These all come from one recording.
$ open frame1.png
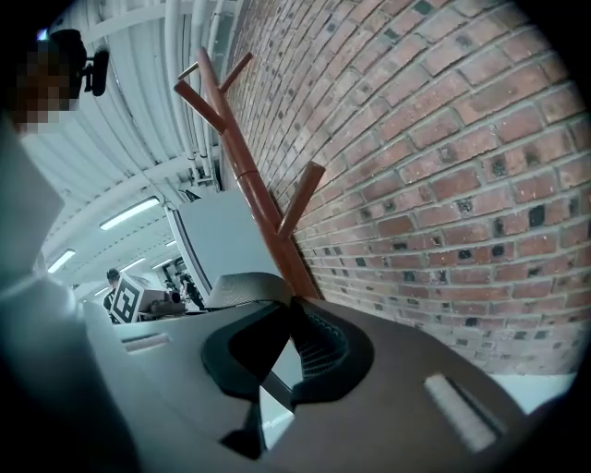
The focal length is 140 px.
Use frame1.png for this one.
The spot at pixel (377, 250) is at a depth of 0.42 meters.
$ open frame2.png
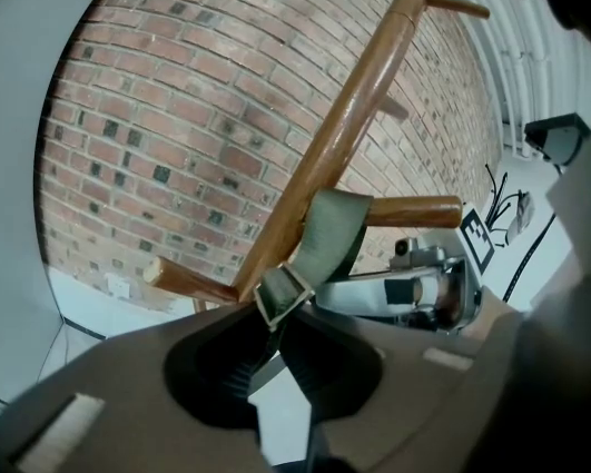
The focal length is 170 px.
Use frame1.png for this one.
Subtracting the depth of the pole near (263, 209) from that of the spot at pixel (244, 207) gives 0.58 meters.
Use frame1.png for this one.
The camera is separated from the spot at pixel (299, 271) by 0.17 meters.
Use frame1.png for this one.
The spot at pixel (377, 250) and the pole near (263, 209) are 0.42 meters apart.
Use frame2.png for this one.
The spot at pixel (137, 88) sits 0.19 meters from the camera.
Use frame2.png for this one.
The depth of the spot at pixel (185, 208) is 0.39 meters.
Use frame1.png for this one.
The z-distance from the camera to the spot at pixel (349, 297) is 0.66 meters.
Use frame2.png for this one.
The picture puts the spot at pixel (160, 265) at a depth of 0.07 meters.
